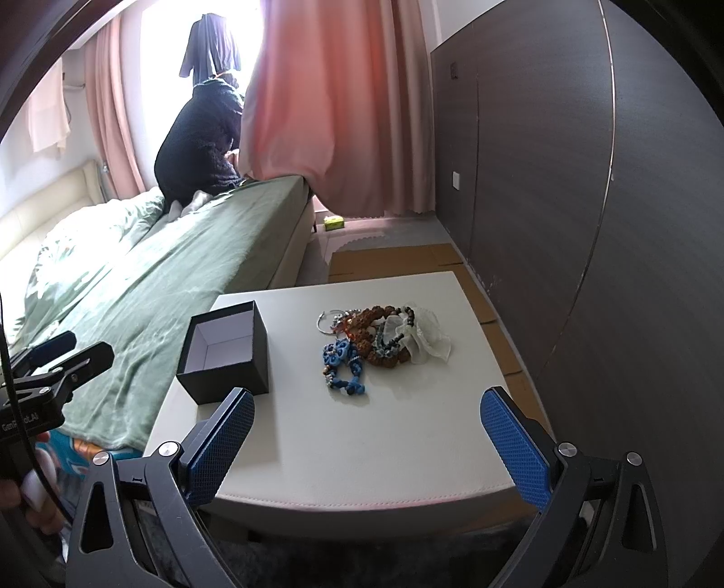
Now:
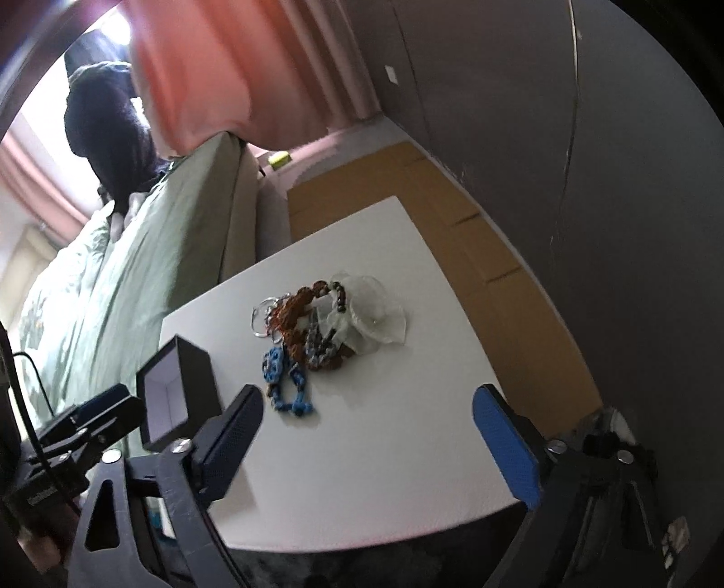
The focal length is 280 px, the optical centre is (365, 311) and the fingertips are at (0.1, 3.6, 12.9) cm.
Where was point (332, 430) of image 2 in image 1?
[378, 411]
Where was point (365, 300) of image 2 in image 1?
[425, 326]
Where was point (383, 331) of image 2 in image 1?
[435, 349]
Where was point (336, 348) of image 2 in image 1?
[399, 349]
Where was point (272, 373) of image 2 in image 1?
[335, 357]
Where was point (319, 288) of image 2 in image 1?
[390, 310]
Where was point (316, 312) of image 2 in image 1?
[384, 326]
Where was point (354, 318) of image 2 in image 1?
[419, 332]
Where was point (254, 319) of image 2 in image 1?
[322, 320]
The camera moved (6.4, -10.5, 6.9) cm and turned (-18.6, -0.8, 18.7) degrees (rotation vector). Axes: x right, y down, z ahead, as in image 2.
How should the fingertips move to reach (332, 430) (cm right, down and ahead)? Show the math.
Match in image 1: (378, 411)
Lens distortion: small
With the camera's turn undone = (378, 411) rotated by (18.6, 0.8, -18.7) degrees = (396, 308)
Disparity in y = 308 - 430 = -122 px
Pixels from centre = 308 - 311 = -3 px
Depth = (focal length × move down - pixels from centre × move ahead) / disparity = (280 × (-10.5) - (-3) × 6.9) / (-122) = (-2940 - (-20.7)) / (-122) = -2919.3 / (-122) = 23.9 cm
Right of the camera ≈ -3.0 cm
Down from the camera ≈ 11.0 cm
Offset = (right, down, depth) - fingertips = (-3.0, 11.0, 23.9) - (0.1, 3.6, 12.9) = (-3.1, 7.4, 11.0) cm
Is that point where the fingertips would close? no
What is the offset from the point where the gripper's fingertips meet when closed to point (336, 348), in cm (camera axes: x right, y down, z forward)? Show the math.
Match in image 1: (399, 349)
Lens distortion: small
With the camera's turn undone = (399, 349) rotated by (18.6, 0.8, -18.7) degrees = (399, 245)
Disparity in y = 245 - 348 = -103 px
Pixels from centre = 245 - 311 = -66 px
Depth = (focal length × move down - pixels from centre × move ahead) / disparity = (280 × (-10.5) - (-66) × 6.9) / (-103) = (-2940 - (-455.4)) / (-103) = -2484.6 / (-103) = 24.1 cm
Right of the camera = (x - centre x) × depth / focal length = (336 - 365) × 24.1 / 280 = -2.5 cm
Down from the camera = (y - centre y) × depth / focal length = (348 - 311) × 24.1 / 280 = 3.2 cm
Offset = (right, down, depth) - fingertips = (-2.5, 3.2, 24.1) - (0.1, 3.6, 12.9) = (-2.6, -0.4, 11.2) cm
Is that point where the fingertips would close? no
